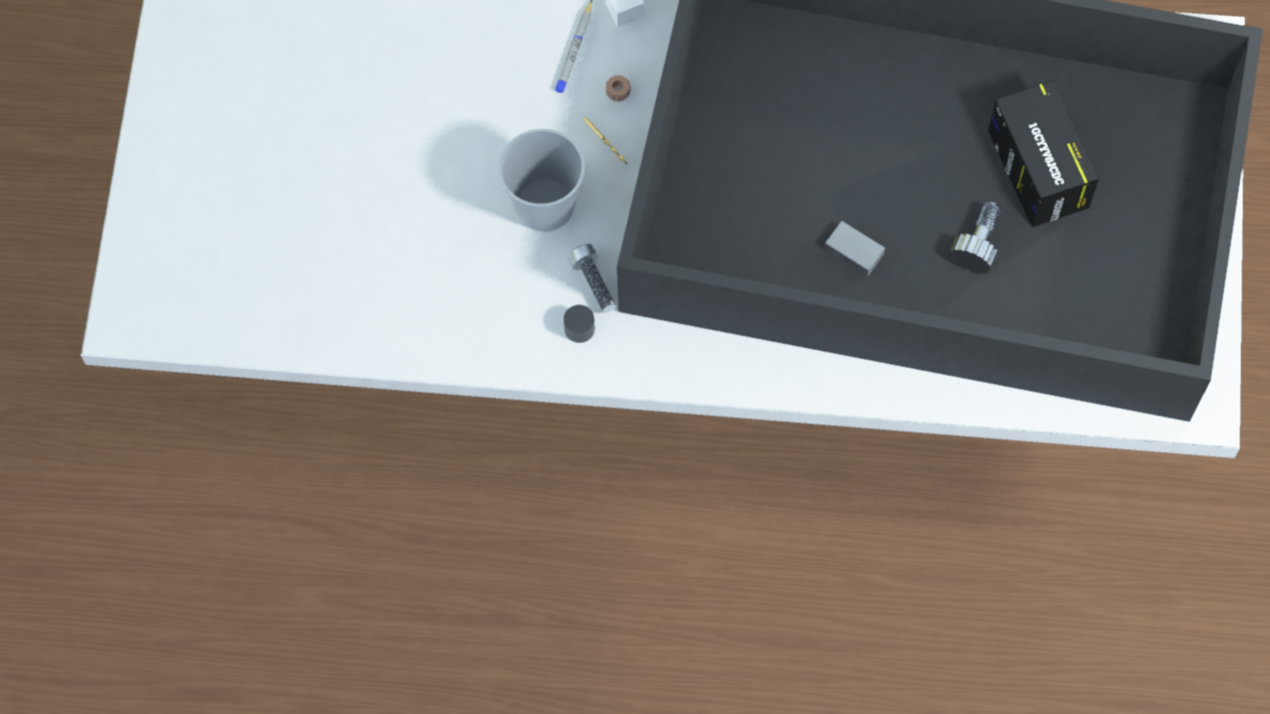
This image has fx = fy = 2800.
distance camera to the cup at [542, 178]	10 feet
sensor-to-cap at [578, 323] distance	9 feet
camera depth of the bolt at [591, 274]	10 feet
distant one of the spot at [235, 703], the spot at [391, 193]	the spot at [235, 703]
the box at [1043, 154] ↔ the spot at [391, 193] distance	2 feet
camera distance the spot at [531, 713] minus the spot at [1058, 336]	2 feet
depth reading for the box at [1043, 154]	10 feet
